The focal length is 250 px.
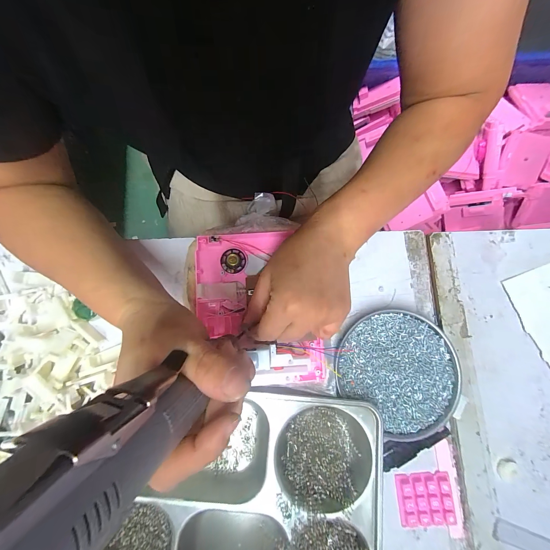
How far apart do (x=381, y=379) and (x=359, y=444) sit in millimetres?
73

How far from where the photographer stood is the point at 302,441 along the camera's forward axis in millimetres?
274

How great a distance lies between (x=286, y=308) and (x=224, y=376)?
0.260 feet

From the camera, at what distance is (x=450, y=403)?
280mm

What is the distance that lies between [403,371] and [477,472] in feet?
0.43

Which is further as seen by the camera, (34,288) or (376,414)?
(34,288)

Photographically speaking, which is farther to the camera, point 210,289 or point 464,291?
point 464,291

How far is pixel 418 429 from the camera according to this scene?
0.904ft

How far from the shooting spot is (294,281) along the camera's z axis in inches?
7.94

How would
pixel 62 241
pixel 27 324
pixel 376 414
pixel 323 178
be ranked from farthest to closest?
pixel 323 178, pixel 27 324, pixel 376 414, pixel 62 241

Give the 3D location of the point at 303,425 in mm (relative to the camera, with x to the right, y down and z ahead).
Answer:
(32, 165, 279)

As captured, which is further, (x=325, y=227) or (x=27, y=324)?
(x=27, y=324)

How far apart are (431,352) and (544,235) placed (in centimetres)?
23.1

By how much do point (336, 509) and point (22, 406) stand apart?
343 mm

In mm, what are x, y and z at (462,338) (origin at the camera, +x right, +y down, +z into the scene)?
(226, 77, 306)

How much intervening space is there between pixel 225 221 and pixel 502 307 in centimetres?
38.8

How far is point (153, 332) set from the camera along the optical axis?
0.487 ft

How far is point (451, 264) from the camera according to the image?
320mm

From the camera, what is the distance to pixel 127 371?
0.487ft

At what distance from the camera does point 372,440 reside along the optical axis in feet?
0.86

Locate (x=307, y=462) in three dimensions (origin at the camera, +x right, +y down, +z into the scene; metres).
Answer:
(0.035, 0.197, 0.266)

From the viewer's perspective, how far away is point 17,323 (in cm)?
30.1

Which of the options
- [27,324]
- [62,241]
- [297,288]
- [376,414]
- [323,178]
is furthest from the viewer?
[323,178]
